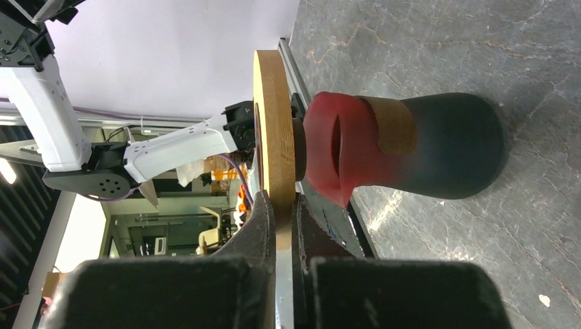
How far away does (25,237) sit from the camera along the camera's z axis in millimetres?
3250

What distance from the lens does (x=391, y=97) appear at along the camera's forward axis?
0.340 metres

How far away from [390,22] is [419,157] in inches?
8.41

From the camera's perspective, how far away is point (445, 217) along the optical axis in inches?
10.51

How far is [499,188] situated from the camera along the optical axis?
8.63 inches

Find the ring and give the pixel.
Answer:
(273, 123)

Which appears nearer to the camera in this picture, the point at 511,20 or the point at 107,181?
the point at 511,20

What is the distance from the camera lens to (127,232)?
5065 mm

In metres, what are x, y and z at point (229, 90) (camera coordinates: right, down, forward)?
(-0.173, -0.214, 0.849)

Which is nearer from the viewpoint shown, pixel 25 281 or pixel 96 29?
pixel 96 29

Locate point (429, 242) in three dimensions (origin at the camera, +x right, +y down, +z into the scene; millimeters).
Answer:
(136, 75, 285)

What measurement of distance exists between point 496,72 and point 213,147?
0.428m

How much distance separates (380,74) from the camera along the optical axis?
35.9 cm

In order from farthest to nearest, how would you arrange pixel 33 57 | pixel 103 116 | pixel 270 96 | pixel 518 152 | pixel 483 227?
1. pixel 103 116
2. pixel 33 57
3. pixel 483 227
4. pixel 518 152
5. pixel 270 96

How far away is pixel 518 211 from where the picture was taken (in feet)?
0.678

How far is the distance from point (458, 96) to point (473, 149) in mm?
47

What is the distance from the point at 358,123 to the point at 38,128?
0.485m

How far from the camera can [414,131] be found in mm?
200
